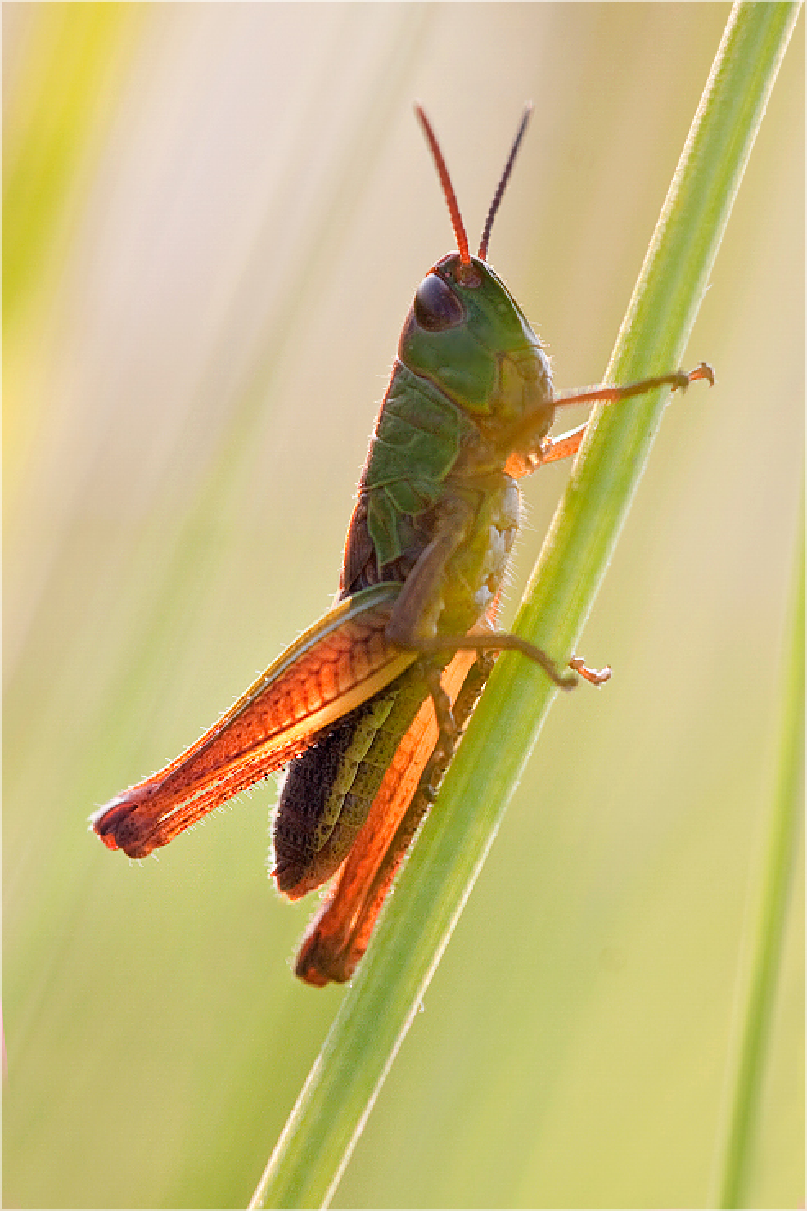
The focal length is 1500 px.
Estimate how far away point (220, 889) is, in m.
0.041
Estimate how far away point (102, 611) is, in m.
0.040
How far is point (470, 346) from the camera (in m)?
0.038
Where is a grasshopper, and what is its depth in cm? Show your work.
Location: (393, 611)
Edges: (302, 977), (524, 113)
Apparent size = sqrt((524 - 302)^2 + (977 - 113)^2) = 892 px
True size: about 2.2 cm
Distance = focal length * true size / apparent size = 1500 * 2.2 / 892 = 3.7 cm
